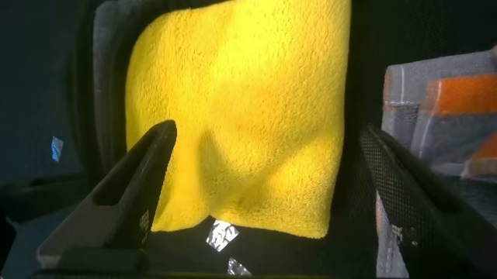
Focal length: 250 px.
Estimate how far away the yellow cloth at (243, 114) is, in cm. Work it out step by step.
True size ≈ 12.9 cm
Edges: (126, 109), (343, 119)
Size in pixels = √((343 - 126)² + (119 - 109)²) = 217 px
Depth = focal length · true size / size in pixels = 250 · 12.9 / 217 = 14.9 cm
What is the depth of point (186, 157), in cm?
15.2
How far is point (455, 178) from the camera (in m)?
0.120
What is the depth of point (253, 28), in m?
0.134
